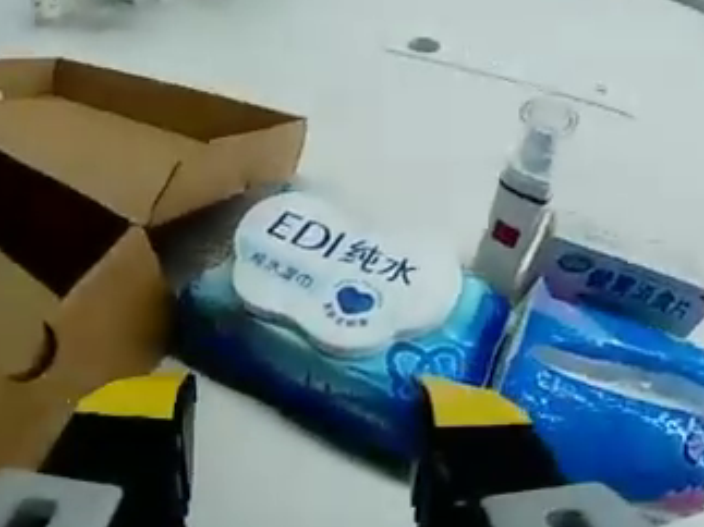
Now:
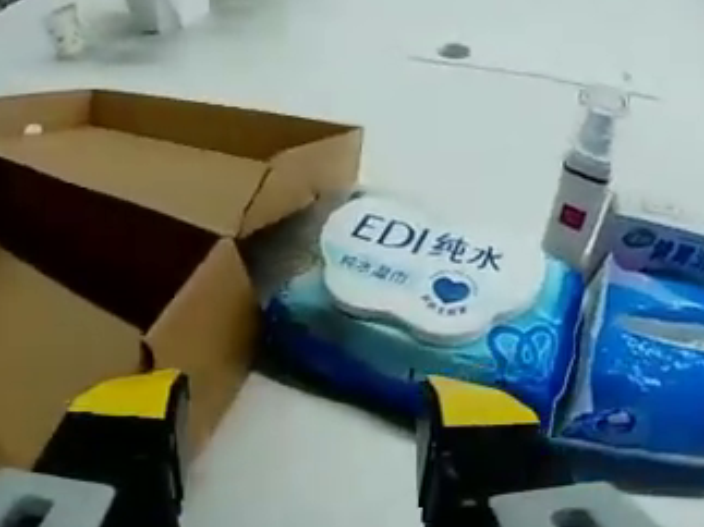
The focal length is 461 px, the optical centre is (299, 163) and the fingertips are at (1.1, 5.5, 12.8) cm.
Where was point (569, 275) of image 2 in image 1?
[490, 296]
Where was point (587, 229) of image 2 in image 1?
[521, 248]
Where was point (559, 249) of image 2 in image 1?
[485, 267]
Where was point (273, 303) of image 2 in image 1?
[185, 293]
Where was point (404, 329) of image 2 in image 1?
[302, 335]
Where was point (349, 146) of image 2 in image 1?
[289, 137]
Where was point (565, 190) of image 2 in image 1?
[499, 206]
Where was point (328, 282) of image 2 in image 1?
[234, 278]
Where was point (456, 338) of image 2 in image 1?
[353, 351]
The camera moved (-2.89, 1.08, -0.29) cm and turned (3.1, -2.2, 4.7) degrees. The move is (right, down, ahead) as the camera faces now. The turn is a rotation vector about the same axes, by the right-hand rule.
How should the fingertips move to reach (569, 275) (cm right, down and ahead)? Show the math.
In image 1: (490, 296)
Lens distortion: too large to triangulate
Depth: about 18.9 cm
Right of the camera: about 12.9 cm
Down from the camera: about 5.4 cm
Offset = (right, down, depth) - fingertips = (12.9, 5.4, 18.9) - (1.1, 5.5, 12.8) = (11.8, -0.1, 6.1) cm
Would the fingertips close on that exact spot? no
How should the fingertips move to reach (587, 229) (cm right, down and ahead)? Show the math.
In image 1: (521, 248)
Lens distortion: too large to triangulate
Depth: about 21.5 cm
Right of the camera: about 15.7 cm
Down from the camera: about 3.6 cm
Offset = (right, down, depth) - fingertips = (15.7, 3.6, 21.5) - (1.1, 5.5, 12.8) = (14.6, -1.9, 8.7) cm
Would the fingertips close on that exact spot? no
